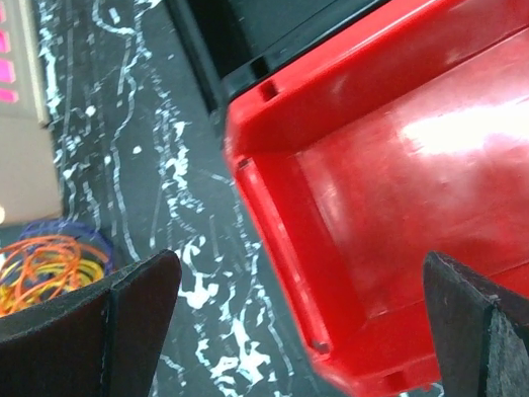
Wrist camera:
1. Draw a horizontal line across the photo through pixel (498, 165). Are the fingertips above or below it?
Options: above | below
below
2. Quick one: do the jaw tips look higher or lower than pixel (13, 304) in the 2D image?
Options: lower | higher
higher
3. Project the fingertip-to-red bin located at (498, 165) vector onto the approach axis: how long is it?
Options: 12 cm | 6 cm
6 cm
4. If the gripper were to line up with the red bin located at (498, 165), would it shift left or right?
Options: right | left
right
